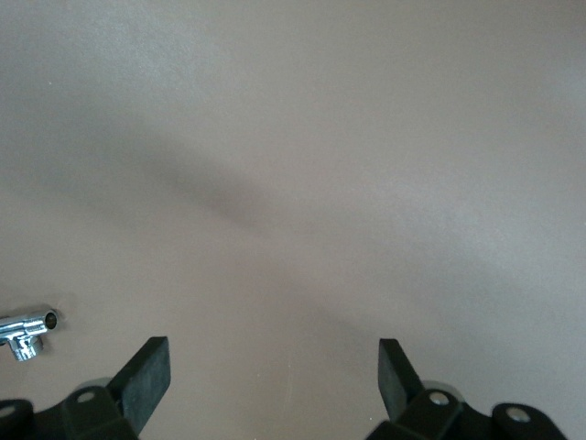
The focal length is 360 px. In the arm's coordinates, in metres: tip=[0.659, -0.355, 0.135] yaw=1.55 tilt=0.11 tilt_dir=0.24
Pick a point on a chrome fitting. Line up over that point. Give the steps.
Chrome fitting: at (25, 330)
Where the gripper would land: (279, 266)
Gap right in the image: about -0.213 m
Gap up in the image: about -0.044 m
Image right, in the arm's axes = (cos(yaw), sin(yaw)) = (cos(1.55), sin(1.55)) = (0.021, 1.000)
Image up, in the arm's axes = (-sin(yaw), cos(yaw)) = (-1.000, 0.021)
Move = gap right * image right + gap up * image up = -0.213 * (0.021, 1.000) + (-0.044) * (-1.000, 0.021) = (0.040, -0.214) m
Goal = tip + move = (0.659, -0.355) + (0.040, -0.214) = (0.699, -0.569) m
Length of the move = sqrt(0.040^2 + (-0.214)^2) = 0.218 m
Lined up before moving (within 0.02 m)? 0.218 >= 0.02, so no
